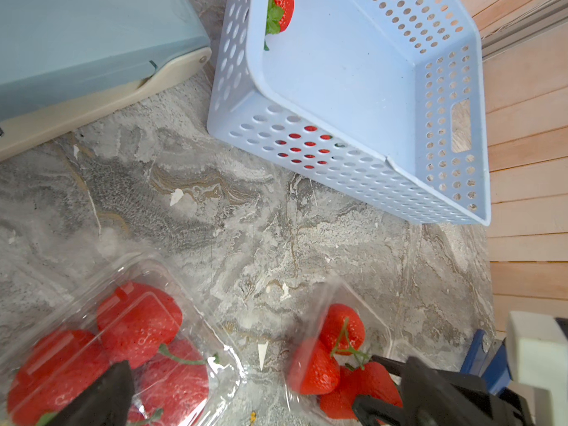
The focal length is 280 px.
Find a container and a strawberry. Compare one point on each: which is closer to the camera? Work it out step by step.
Container: pixel (359, 102), depth ≈ 32.7 cm
Strawberry: pixel (138, 318), depth ≈ 14.0 cm
Depths: 14.0 < 32.7
Closer: strawberry
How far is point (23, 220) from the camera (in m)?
0.14
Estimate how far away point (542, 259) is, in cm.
54.1
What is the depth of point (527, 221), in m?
0.56
